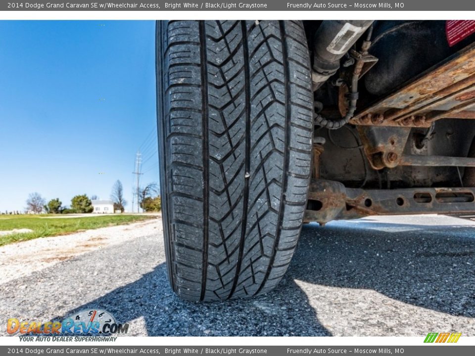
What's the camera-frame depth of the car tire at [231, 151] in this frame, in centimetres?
about 45.3 centimetres
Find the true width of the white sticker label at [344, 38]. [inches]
about 1.2 inches
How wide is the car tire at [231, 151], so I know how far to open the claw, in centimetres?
about 23.3 centimetres
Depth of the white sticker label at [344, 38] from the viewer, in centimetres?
about 46.3 centimetres
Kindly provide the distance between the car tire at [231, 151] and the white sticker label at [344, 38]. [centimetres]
about 24.9 centimetres
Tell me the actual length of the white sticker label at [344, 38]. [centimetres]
about 5.8 centimetres
